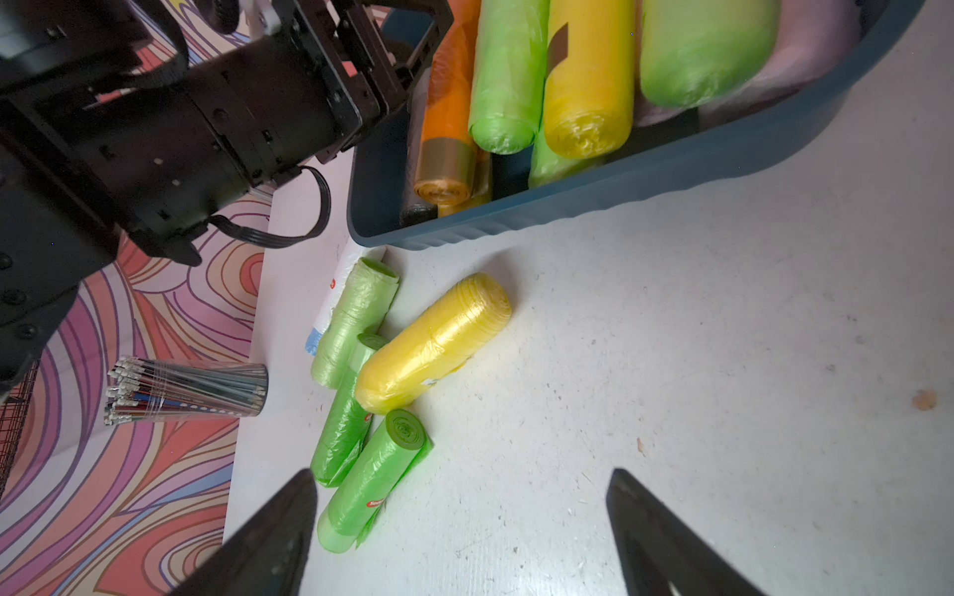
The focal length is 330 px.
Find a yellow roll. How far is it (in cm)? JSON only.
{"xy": [462, 321], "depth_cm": 25.2}
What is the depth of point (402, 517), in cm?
31.2
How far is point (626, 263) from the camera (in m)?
0.219
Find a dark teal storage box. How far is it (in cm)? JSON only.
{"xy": [680, 158], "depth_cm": 14.6}
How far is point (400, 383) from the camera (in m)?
0.286
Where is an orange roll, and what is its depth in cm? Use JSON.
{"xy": [448, 150], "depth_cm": 24.8}
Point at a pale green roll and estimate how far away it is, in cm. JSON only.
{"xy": [707, 40], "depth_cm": 13.6}
